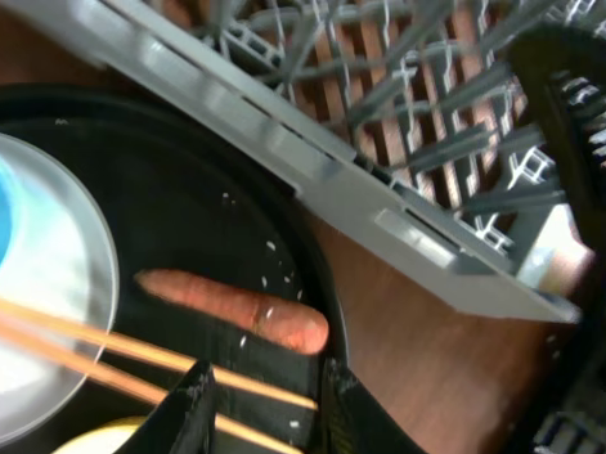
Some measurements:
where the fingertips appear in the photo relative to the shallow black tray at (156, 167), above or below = below
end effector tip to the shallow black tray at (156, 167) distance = 21 cm
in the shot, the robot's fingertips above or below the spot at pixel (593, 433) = above
